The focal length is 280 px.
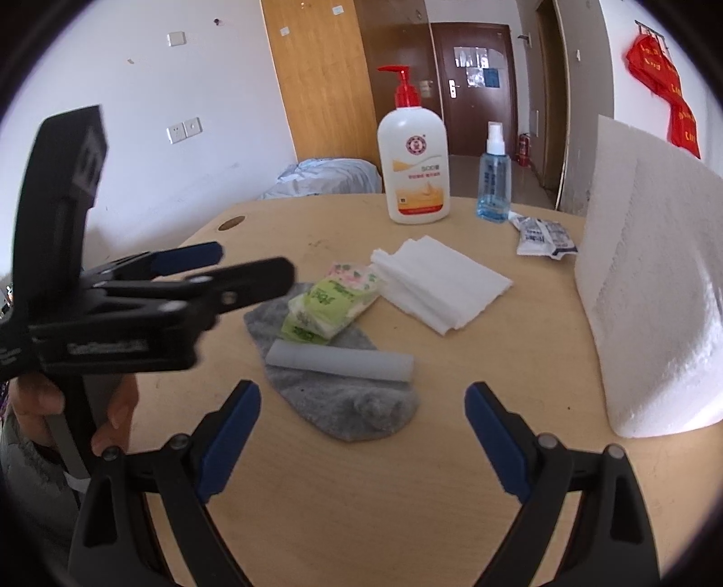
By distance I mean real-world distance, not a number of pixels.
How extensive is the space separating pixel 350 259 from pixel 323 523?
24.6 cm

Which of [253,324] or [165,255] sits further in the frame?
[253,324]

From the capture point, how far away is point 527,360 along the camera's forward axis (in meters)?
0.168

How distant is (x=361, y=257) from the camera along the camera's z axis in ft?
0.967

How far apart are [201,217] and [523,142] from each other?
11.685 feet

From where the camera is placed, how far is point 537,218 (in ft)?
0.958

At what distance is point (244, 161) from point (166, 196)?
1.623 feet

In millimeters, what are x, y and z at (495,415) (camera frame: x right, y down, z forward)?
(46, 37, 82)

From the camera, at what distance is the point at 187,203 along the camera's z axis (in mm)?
1001

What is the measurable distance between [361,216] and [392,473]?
0.325 metres

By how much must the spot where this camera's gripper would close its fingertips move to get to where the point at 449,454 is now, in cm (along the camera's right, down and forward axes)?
(4.8, 4.7, 0.5)

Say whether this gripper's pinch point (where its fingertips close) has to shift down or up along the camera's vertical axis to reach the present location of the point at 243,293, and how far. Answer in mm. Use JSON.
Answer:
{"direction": "up", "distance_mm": 42}

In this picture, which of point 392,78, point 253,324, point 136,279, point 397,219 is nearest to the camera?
point 136,279

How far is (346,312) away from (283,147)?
1.667 metres

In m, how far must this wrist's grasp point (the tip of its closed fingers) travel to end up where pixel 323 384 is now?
0.058

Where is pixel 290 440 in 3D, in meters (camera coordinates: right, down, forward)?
(-0.045, 0.084, 0.157)

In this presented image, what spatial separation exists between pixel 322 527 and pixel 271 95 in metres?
1.837

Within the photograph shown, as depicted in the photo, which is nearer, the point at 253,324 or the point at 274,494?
the point at 274,494

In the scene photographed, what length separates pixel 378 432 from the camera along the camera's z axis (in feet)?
0.489

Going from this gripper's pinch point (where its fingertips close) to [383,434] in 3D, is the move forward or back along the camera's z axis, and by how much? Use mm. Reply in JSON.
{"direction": "forward", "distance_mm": 20}

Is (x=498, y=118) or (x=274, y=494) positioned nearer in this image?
(x=274, y=494)

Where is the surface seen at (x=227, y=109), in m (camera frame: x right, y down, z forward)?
(-0.680, -1.000, 1.006)

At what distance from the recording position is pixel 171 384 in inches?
7.94

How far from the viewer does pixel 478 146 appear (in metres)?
3.048

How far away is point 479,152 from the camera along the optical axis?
3105 mm

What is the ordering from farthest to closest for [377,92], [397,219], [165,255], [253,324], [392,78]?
[392,78] > [377,92] > [397,219] > [253,324] > [165,255]

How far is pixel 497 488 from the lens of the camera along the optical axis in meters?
0.113
